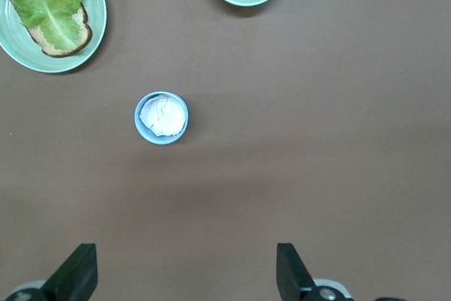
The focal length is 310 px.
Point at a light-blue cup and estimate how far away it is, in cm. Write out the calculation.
Pixel: (144, 130)
Edge pixels: (161, 91), (161, 144)
Apparent span = 144 - 91 = 53 px
Physical span ≈ 8.6 cm
Depth = focal length · physical span / apparent span = 310 · 8.6 / 53 = 50.3 cm
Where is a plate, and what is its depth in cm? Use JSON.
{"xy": [12, 35], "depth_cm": 52.9}
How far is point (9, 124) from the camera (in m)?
0.57
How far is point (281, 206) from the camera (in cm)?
58.6
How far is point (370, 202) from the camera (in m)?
0.58
